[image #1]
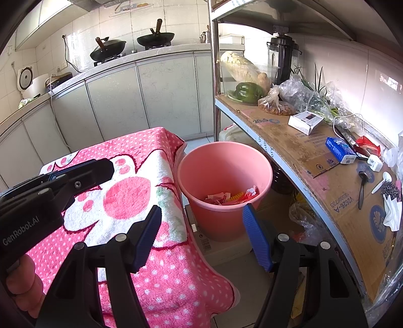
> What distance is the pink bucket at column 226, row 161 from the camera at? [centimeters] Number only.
46.4
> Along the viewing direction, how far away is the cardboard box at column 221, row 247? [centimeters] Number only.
43.5
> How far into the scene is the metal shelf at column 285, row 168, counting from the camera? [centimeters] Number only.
30.0
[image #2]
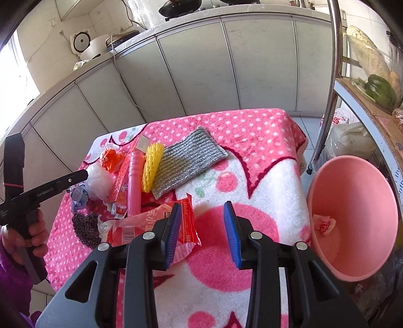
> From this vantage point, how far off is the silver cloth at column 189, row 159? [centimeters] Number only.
24.5
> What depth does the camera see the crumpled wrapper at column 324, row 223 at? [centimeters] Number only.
29.8
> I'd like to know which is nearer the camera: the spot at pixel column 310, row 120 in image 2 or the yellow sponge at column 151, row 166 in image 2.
yellow sponge at column 151, row 166 in image 2
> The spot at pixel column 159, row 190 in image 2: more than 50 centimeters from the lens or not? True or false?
False
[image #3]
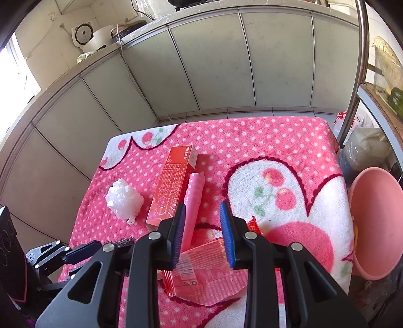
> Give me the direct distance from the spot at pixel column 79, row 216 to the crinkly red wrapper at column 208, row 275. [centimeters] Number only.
30.9
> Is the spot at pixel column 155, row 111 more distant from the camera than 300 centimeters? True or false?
False
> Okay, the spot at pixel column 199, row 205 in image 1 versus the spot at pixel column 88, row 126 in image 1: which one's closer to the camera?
spot at pixel column 199, row 205 in image 1
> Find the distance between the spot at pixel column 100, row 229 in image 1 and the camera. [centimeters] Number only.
21.3
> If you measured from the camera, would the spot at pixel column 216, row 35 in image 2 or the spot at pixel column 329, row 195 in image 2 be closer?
spot at pixel column 329, row 195 in image 2
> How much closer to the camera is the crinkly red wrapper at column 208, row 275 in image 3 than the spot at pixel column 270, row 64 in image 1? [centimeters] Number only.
35.7
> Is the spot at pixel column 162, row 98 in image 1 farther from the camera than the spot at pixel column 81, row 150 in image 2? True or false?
True
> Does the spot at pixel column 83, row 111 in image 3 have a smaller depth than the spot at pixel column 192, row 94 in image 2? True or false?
True
